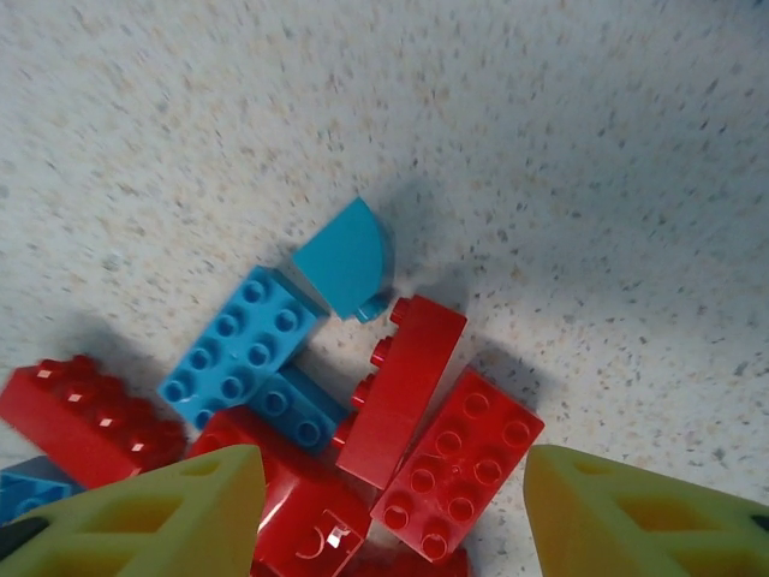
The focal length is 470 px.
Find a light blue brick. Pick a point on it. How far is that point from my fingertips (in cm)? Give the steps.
Where the fingertips would meet: at (393, 468), depth: about 9.3 cm
Light blue brick: at (266, 321), depth: about 17.4 cm
Ahead = object depth - fingertip depth = 17.4 - 9.3 = 8.1 cm
Right of the fingertips: about -4.6 cm
Down from the fingertips: about -2.4 cm
Total distance = sqrt(ahead^2 + right^2 + down^2) = sqrt(8.1^2 + (-4.6)^2 + (-2.4)^2) = 9.6 cm
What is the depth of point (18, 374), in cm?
17.5
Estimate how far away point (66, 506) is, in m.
0.066
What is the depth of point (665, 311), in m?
0.173
